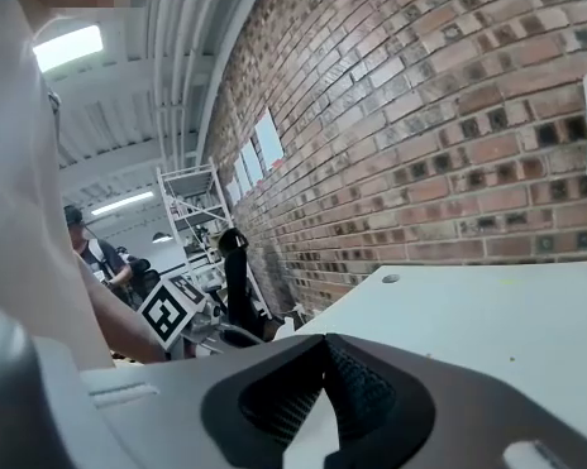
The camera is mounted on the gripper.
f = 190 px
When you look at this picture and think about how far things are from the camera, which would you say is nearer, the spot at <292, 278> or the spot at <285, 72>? The spot at <285, 72>
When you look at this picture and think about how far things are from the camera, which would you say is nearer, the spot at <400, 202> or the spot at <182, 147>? The spot at <400, 202>
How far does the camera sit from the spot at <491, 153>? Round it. 27 cm
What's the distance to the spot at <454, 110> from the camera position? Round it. 31 cm
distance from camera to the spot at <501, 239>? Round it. 30 cm
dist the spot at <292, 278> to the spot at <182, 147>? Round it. 261 cm
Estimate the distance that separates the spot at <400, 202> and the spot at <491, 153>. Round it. 29 cm
